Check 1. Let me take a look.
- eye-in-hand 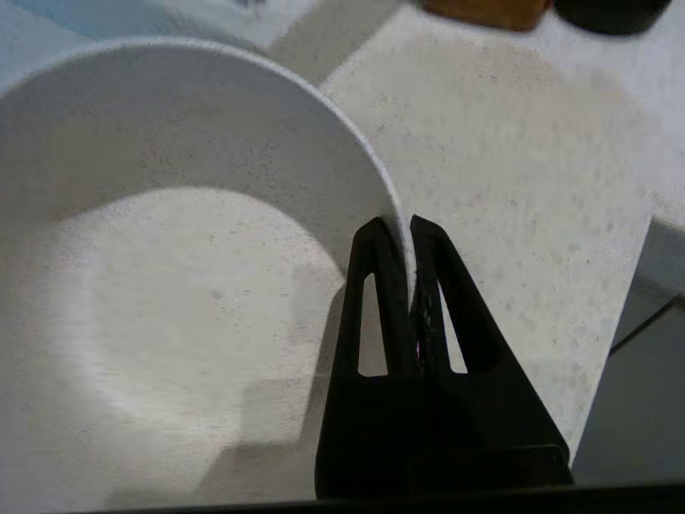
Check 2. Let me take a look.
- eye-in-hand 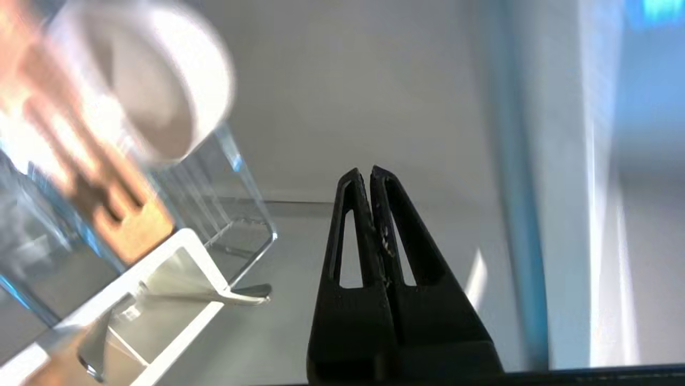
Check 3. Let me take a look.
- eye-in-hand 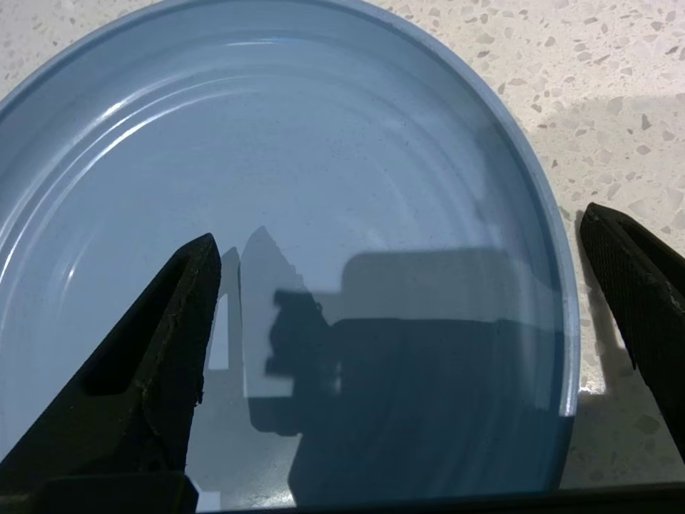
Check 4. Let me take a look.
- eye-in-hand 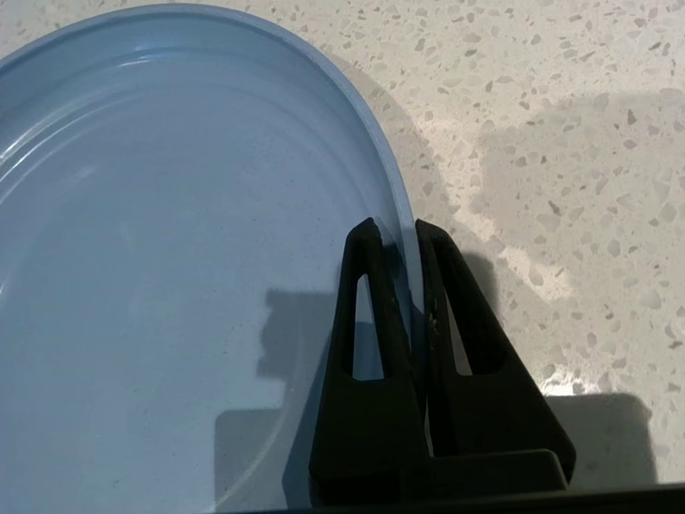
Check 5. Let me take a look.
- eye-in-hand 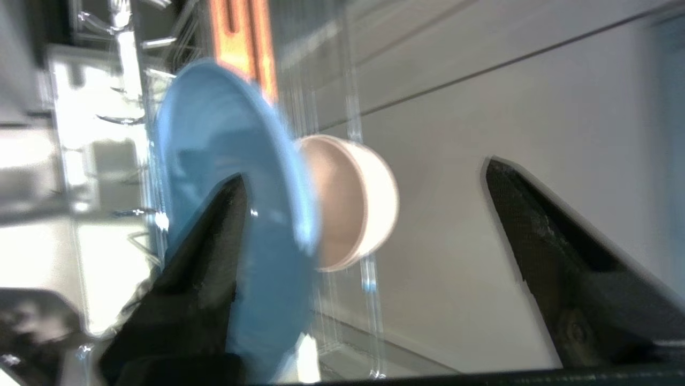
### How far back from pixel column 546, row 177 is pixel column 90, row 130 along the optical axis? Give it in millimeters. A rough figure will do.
235 millimeters

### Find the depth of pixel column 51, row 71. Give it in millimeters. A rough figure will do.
510 millimeters

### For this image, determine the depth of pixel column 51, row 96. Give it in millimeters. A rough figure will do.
509 millimeters

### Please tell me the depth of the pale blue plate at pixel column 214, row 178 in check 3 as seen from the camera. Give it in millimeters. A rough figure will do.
165 millimeters

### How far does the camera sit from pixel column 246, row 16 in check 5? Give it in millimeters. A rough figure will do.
283 millimeters

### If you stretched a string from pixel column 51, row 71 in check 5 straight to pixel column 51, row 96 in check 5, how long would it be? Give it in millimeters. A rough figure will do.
36 millimeters

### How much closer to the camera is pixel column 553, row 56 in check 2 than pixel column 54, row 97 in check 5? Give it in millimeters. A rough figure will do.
266 millimeters

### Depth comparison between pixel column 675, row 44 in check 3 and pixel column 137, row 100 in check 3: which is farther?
pixel column 137, row 100 in check 3

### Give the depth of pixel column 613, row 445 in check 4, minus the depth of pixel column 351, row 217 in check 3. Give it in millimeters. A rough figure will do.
-35 millimeters

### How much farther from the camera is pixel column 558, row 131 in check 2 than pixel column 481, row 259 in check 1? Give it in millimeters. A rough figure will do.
84 millimeters

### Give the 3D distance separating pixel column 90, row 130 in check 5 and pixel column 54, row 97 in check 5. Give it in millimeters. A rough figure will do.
63 millimeters

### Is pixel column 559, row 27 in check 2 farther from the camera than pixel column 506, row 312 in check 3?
yep

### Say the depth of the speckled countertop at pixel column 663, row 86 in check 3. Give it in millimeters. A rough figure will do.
128 millimeters

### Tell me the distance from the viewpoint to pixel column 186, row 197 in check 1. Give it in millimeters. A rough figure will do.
170 millimeters

